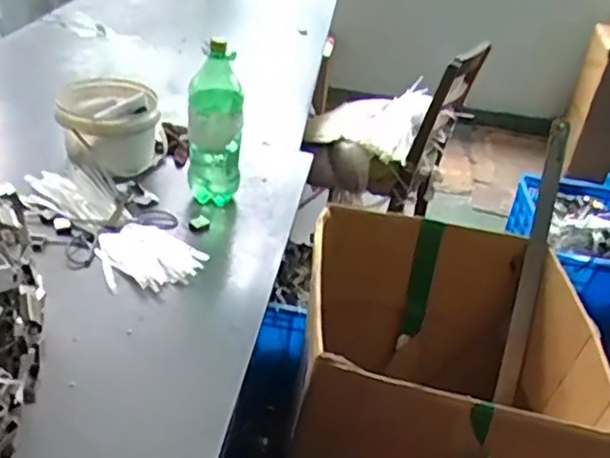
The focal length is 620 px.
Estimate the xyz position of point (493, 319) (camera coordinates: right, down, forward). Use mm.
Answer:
(427, 204, 1403)

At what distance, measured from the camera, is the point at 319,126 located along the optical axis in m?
2.082

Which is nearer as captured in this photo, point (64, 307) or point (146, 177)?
point (64, 307)

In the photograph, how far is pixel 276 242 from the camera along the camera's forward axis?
121.0 cm

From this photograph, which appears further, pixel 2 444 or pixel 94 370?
pixel 94 370

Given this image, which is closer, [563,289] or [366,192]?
[563,289]

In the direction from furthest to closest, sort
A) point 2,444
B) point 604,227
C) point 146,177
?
point 604,227, point 146,177, point 2,444

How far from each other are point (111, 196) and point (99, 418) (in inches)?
21.78

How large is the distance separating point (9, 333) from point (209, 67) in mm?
694

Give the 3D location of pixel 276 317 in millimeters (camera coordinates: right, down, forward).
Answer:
(-69, 215, 1507)

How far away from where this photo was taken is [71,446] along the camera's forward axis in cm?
79.9

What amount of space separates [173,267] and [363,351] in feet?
1.750

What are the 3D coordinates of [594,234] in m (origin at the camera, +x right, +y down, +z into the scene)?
(1.219, 0.022, 2.608)

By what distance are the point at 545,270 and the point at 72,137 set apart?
1.035 meters

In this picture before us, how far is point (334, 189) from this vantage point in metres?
1.966

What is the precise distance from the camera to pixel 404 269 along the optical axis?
1436 millimetres

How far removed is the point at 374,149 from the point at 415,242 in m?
0.685

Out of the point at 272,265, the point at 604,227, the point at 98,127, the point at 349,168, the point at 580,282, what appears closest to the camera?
the point at 272,265

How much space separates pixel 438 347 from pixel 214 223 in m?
0.610

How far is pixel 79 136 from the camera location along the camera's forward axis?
1271 mm

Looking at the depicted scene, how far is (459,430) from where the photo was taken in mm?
896

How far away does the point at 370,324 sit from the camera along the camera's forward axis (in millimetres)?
1363

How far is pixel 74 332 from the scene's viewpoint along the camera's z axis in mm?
919
